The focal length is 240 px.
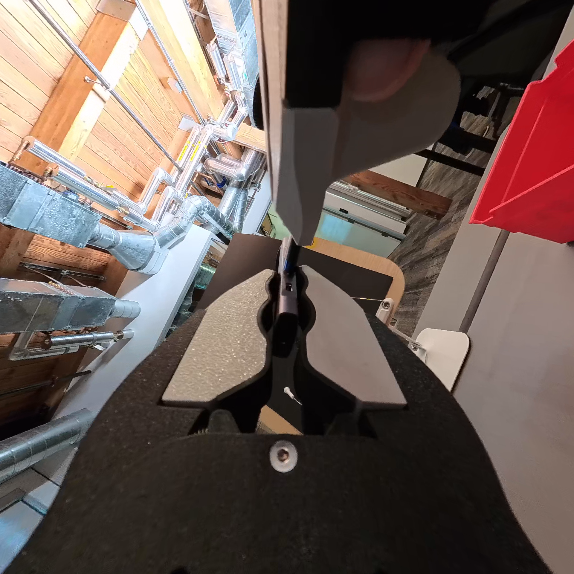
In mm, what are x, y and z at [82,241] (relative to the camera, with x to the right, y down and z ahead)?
(-1643, -363, 1931)

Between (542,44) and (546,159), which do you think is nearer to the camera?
(546,159)

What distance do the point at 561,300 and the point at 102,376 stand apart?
3.714 metres

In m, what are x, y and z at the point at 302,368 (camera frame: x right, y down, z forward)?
(0.005, 0.025, 0.072)

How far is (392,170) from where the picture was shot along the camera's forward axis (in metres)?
4.804

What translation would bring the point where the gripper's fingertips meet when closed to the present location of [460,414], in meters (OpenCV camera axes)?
(0.045, 0.041, -0.083)

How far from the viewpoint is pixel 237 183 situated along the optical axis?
3614 millimetres

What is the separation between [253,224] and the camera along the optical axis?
426.6cm

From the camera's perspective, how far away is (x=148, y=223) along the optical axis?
2.448 m

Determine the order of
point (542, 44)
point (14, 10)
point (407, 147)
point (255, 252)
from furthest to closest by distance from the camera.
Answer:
point (14, 10), point (542, 44), point (255, 252), point (407, 147)

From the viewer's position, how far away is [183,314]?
377.0 cm

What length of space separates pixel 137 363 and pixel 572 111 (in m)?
3.484

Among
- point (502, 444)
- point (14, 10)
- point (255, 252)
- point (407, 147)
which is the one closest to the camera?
point (407, 147)

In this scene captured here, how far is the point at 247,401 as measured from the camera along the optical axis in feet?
0.228

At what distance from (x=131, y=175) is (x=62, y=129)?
0.980 m

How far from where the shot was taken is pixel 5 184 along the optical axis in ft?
4.538

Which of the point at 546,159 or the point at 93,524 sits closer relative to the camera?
the point at 93,524

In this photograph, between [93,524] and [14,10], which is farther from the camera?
[14,10]

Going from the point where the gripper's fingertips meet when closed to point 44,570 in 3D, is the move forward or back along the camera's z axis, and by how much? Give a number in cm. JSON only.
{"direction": "back", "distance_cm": 10.7}

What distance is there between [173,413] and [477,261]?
54.5 centimetres

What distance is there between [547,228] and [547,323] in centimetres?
10.6

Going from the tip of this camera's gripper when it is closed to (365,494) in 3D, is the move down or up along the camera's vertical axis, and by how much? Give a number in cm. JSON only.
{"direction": "down", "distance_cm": 4.7}

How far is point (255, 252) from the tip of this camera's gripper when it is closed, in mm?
413

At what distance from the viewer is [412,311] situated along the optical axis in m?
2.439

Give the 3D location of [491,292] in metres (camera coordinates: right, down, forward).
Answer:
(0.315, 0.008, 0.371)

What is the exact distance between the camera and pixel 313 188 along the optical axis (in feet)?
0.264

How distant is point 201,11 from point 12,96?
2.204 meters
